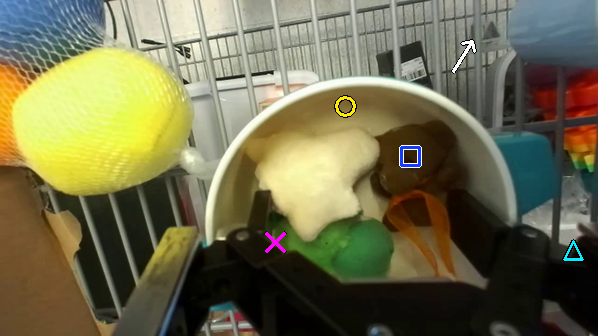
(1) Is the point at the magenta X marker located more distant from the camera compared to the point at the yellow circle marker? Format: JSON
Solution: {"answer": false}
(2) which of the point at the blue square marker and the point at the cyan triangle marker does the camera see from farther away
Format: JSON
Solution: {"answer": "point at the blue square marker"}
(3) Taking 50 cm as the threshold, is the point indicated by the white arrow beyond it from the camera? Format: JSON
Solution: {"answer": true}
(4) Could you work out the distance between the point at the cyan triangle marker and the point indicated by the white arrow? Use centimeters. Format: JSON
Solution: {"answer_cm": 71.7}
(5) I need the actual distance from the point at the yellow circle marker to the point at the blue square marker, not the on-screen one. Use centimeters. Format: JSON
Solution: {"answer_cm": 3.9}
